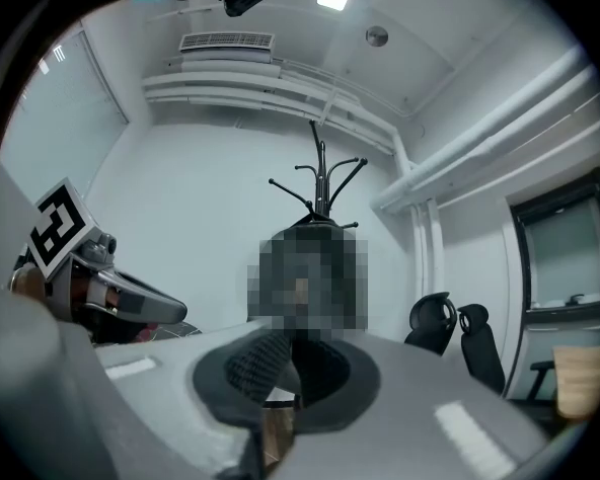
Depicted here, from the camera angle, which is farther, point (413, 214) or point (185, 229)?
point (413, 214)

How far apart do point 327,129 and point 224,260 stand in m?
1.92

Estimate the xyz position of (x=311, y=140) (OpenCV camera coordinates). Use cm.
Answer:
(14.3, -113.8, 156.3)

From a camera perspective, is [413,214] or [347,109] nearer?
[347,109]

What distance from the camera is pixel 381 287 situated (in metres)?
1.43

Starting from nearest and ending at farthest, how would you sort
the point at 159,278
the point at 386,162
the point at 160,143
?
the point at 159,278 < the point at 160,143 < the point at 386,162

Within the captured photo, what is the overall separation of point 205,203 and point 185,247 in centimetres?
39.1

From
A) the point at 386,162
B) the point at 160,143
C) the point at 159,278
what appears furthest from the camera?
the point at 386,162

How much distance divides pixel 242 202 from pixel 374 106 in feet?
6.03

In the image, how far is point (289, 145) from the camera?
1.46 metres

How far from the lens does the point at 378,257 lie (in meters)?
1.49

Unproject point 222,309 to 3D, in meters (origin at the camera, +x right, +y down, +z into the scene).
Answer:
(-0.562, 0.512, 0.985)

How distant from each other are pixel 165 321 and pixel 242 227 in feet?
3.61

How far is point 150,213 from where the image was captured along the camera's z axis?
3.104ft

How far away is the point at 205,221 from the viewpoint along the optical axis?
42.36 inches

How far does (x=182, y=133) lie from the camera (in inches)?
45.63

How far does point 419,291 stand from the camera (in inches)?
46.44

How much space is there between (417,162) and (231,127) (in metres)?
2.02

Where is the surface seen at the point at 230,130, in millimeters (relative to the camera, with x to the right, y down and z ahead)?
(-719, -1164, 1312)

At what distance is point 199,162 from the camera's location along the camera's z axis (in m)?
1.15

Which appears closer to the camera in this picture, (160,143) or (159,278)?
(159,278)

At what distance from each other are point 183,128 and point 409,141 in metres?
2.56

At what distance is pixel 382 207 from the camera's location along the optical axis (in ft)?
5.19
